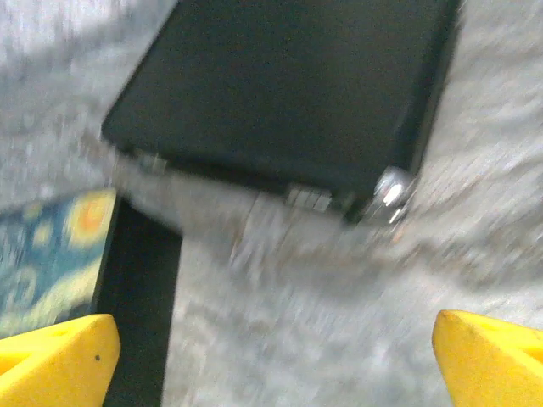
How far is the spot at pixel [380, 136] from the spot at pixel [39, 275]?
1. 6 in 2. 4 in 3. 2 in 4. 10 in
-> 4. 10 in
How do the spot at pixel [244, 358] and the spot at pixel [380, 136] compare, which is closer to the camera?
1. the spot at pixel [244, 358] 2. the spot at pixel [380, 136]
-> 2. the spot at pixel [380, 136]
Please compare the spot at pixel [215, 64] and the spot at pixel [39, 275] and say which is nearer to the camera.
1. the spot at pixel [215, 64] 2. the spot at pixel [39, 275]
-> 2. the spot at pixel [39, 275]
For this image, determine the depth of the spot at pixel [94, 24].
1. 12 in 2. 33 in 3. 20 in
-> 3. 20 in
Depth to the spot at pixel [169, 249], please.
1. 6 in 2. 12 in
-> 2. 12 in
Depth of the spot at pixel [123, 112] from the viewer?
1. 6 in 2. 12 in 3. 24 in
-> 2. 12 in
Estimate the distance that separates the spot at pixel [123, 112] and the spot at pixel [169, 249].
1. 3 in 2. 1 in 3. 5 in
-> 3. 5 in
Please determine how far apart the spot at pixel [244, 358] and the spot at pixel [215, 64] are.
1. 6 in 2. 10 in 3. 15 in 4. 22 in
-> 2. 10 in
